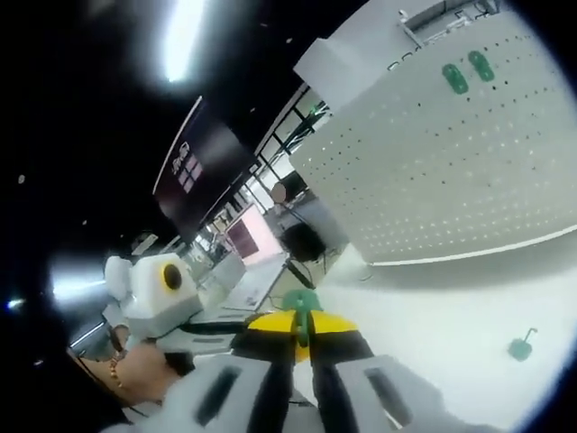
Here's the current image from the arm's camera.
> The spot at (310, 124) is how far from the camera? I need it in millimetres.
3746 mm
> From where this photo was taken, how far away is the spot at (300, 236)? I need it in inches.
107.8 in
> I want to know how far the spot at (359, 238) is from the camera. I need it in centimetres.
47.2 cm
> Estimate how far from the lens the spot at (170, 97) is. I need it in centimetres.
161.4 cm
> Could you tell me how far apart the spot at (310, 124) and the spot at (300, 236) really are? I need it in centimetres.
254.6 cm
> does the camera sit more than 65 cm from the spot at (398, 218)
Nope
